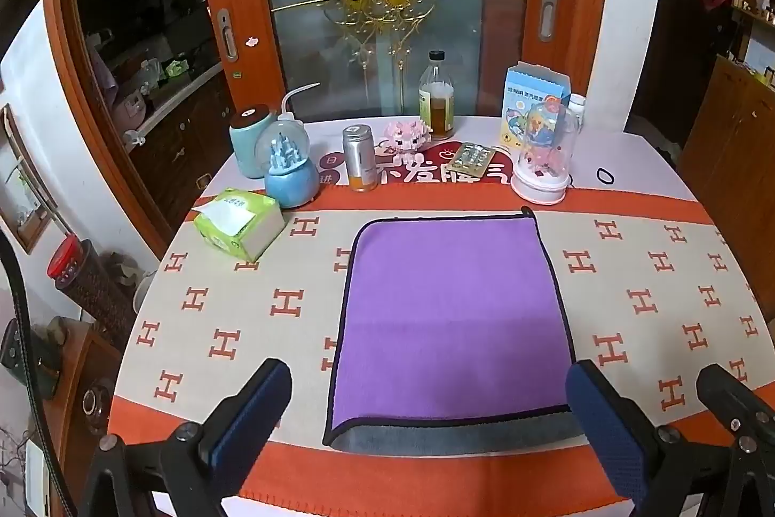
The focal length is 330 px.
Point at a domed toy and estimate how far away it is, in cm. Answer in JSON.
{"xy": [542, 159], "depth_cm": 50.4}
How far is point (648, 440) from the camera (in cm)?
6.2
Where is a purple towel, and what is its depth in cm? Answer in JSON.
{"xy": [454, 319], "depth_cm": 40.7}
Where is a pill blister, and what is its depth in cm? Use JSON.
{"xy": [473, 159], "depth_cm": 62.6}
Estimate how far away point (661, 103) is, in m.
2.259
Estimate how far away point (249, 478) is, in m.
0.276
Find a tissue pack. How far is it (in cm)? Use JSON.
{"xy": [238, 226], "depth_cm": 43.5}
